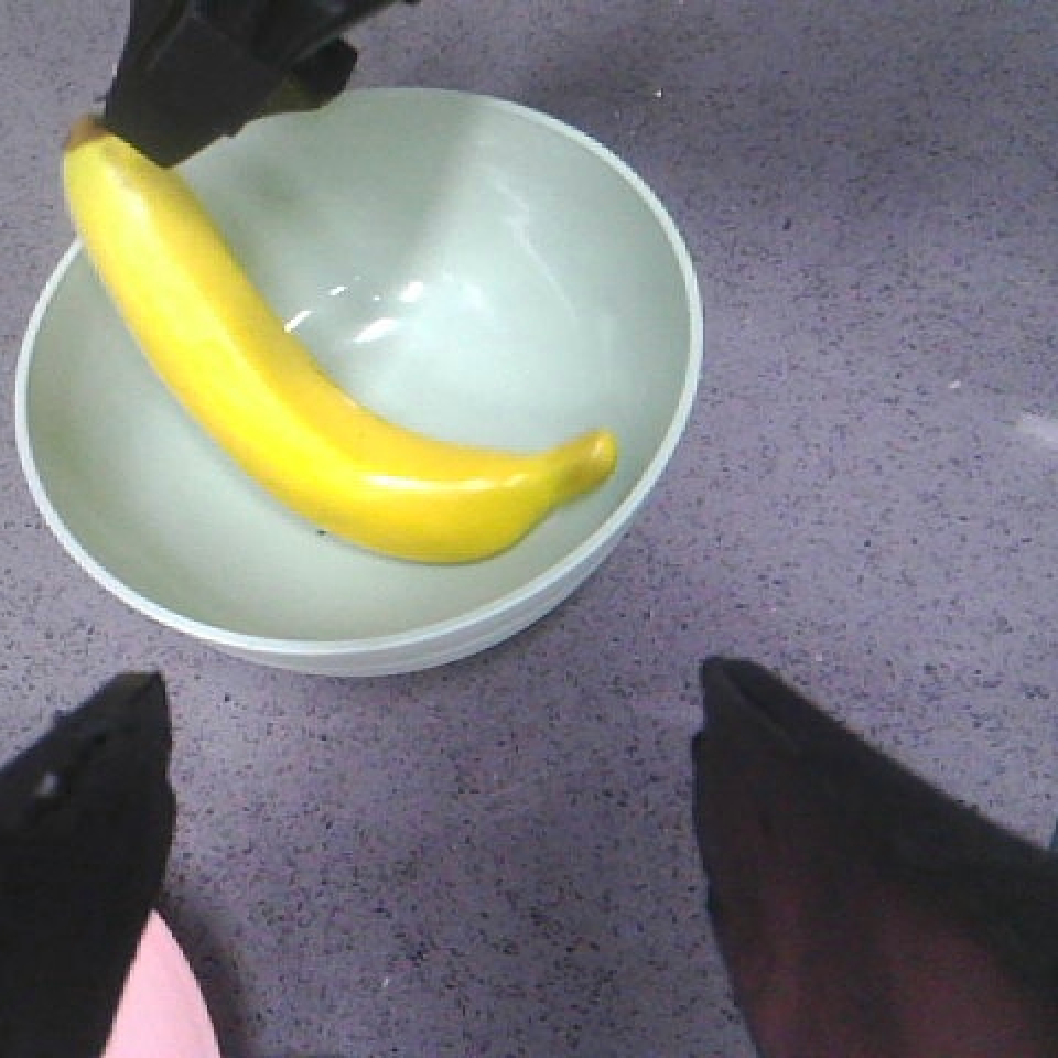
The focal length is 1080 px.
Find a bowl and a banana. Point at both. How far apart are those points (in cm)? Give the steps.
Bowl: at (470, 263), depth: about 38.8 cm
Banana: at (406, 494), depth: about 31.8 cm
Gap in the image plane: about 8.5 cm
Depth gap = 38.8 - 31.8 = 7.0 cm
Distance = sqrt(gap in the image plane^2 + depth gap^2) = sqrt(8.5^2 + 7.0^2) = 11.0 cm
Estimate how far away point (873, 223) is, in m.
0.427
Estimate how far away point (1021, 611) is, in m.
0.343
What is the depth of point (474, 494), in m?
0.318
